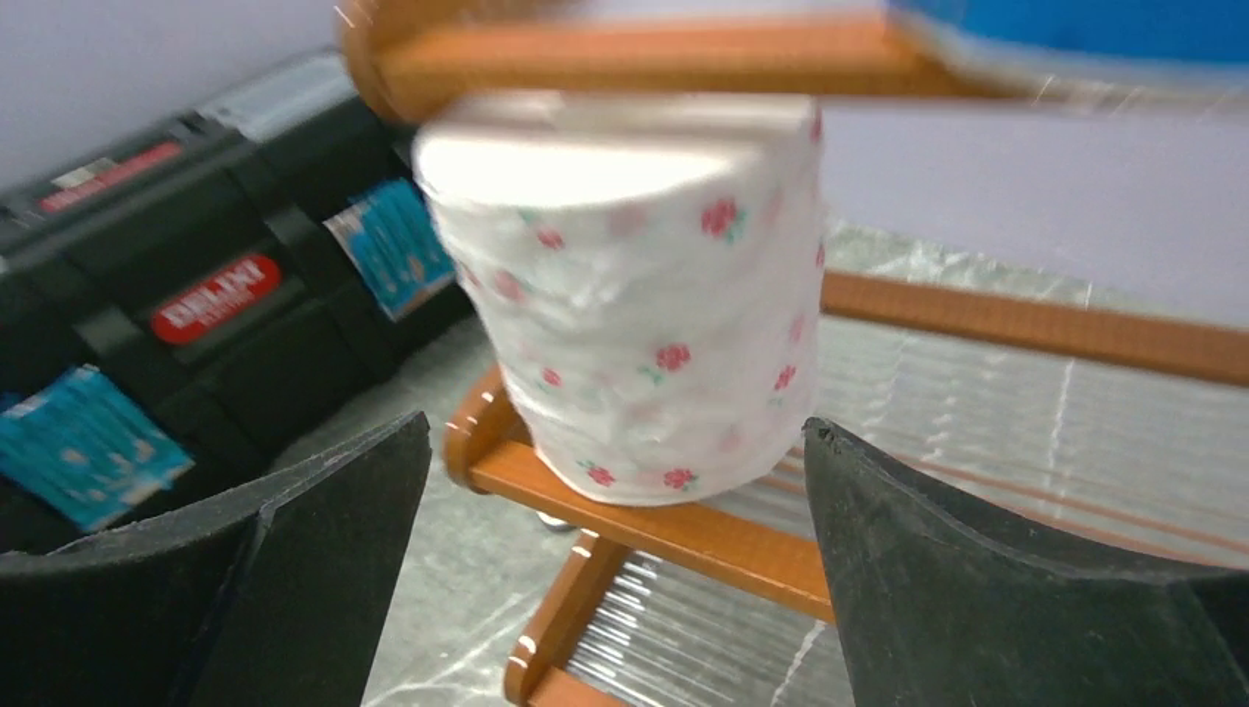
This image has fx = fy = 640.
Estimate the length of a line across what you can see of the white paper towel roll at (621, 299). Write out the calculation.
True size ≈ 9.8 cm
Endpoints: (473, 299), (818, 299)
Apparent size = 818 − 473 = 345 px
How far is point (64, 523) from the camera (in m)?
0.375
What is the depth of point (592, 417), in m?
0.186
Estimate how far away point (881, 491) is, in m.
0.101
